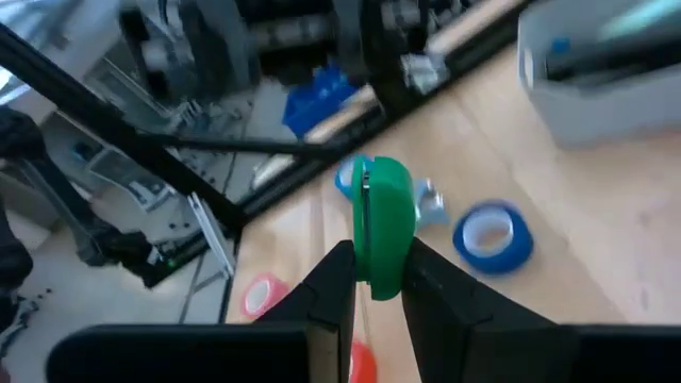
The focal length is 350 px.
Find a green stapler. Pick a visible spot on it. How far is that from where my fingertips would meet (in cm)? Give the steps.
Where the fingertips would meet: at (375, 252), depth ≈ 10.9 cm
Green stapler: at (381, 222), depth ≈ 9.1 cm
Ahead = object depth − fingertip depth = 9.1 − 10.9 = -1.8 cm
Right of the fingertips ≈ 0.0 cm
Down from the fingertips ≈ -1.1 cm
Straight-line distance = √(ahead² + right² + down²) = √((-1.8)² + 0.0² + (-1.1)²) = 2.1 cm
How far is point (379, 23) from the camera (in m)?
0.206
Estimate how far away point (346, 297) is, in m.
0.068
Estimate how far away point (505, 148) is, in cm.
36.8
